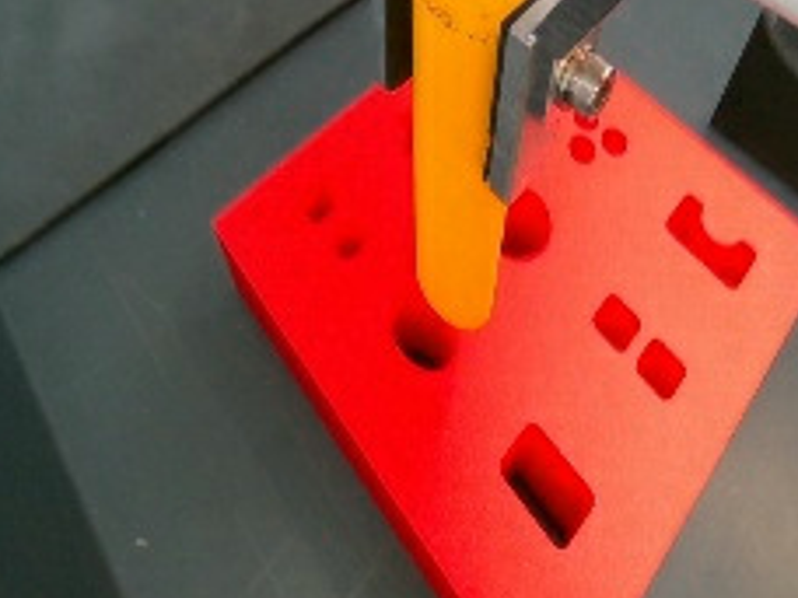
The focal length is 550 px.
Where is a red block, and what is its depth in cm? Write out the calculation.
Position in the image: (540, 463)
Edges: (365, 474), (738, 173)
Size in pixels = √((738 − 365)² + (474 − 173)²) = 479 px
Actual size ≈ 23.2 cm
Depth = focal length × actual size ÷ size in pixels = 550 × 23.2 ÷ 479 = 26.6 cm
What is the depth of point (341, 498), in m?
0.267
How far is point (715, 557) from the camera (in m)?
0.260
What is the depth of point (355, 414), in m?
0.237
